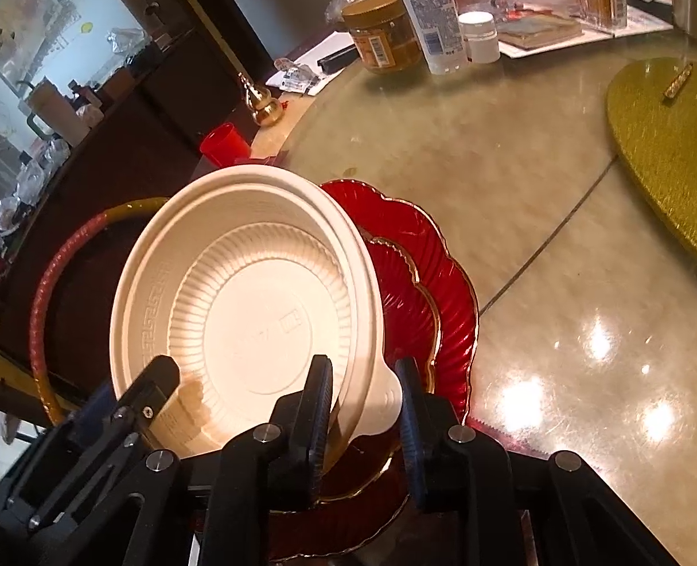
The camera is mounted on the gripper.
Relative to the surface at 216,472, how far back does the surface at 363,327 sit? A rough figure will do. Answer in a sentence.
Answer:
The front-to-back separation from the surface at 216,472 back to the surface at 363,327 is 41 millimetres.
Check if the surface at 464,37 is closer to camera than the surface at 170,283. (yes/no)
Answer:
no
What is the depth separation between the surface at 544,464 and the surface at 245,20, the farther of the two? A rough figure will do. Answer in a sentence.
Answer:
Subtracting the depth of the surface at 544,464 from that of the surface at 245,20 gives 1165 millimetres.
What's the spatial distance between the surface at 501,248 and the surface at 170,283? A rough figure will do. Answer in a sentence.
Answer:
A straight line from the surface at 501,248 to the surface at 170,283 would be 208 millimetres long.
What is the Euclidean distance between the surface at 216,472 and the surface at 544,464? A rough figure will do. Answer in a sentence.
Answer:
In the real scene, the surface at 216,472 and the surface at 544,464 are separated by 80 millimetres, point to point.
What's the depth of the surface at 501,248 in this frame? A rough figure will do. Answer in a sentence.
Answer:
The range from the camera to the surface at 501,248 is 224 millimetres.
